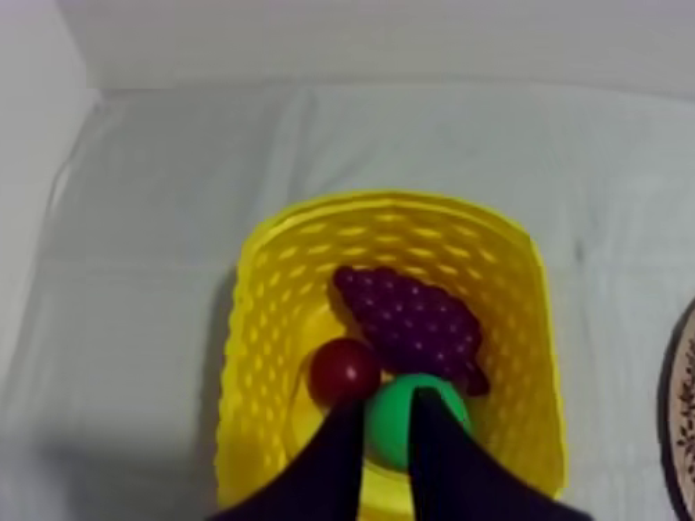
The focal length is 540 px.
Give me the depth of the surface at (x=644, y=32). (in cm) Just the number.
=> 45
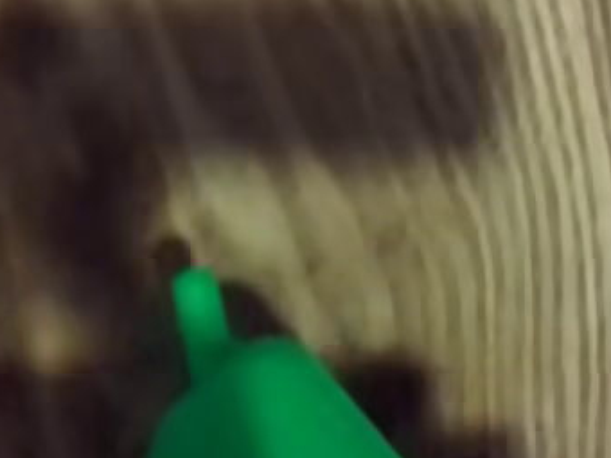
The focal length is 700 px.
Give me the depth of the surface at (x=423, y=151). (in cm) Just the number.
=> 16
